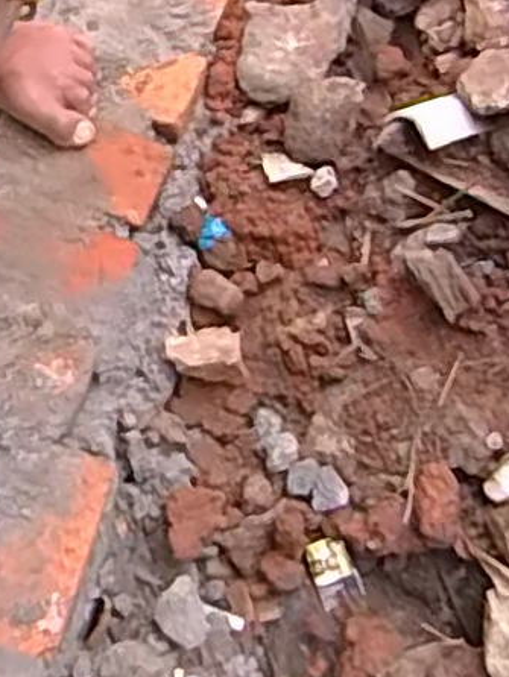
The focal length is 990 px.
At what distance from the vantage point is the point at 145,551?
2.874ft

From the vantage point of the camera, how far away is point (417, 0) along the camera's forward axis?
0.88 metres

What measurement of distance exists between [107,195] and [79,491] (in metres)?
0.25

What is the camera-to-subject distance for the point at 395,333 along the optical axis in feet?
2.82

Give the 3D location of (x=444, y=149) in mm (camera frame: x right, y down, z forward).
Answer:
(155, -156, 808)

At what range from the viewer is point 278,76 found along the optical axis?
2.886ft

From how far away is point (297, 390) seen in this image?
890mm

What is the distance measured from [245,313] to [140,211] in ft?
0.44

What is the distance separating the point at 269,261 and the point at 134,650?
0.34m

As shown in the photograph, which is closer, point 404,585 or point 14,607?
point 14,607

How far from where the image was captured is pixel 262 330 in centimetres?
89.4

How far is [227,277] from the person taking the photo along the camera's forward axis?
89.5cm

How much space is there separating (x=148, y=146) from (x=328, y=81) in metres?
0.17

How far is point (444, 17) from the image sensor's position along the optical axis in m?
0.86

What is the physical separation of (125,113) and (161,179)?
2.76 inches

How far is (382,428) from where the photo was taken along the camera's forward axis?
85.8 centimetres

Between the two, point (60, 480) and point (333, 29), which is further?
point (333, 29)

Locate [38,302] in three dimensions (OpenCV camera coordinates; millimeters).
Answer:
(-180, -30, 820)

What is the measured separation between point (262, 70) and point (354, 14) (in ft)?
0.35

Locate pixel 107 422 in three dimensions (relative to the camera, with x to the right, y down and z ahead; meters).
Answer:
(-0.129, 0.072, 0.867)

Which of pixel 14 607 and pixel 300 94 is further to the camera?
pixel 300 94
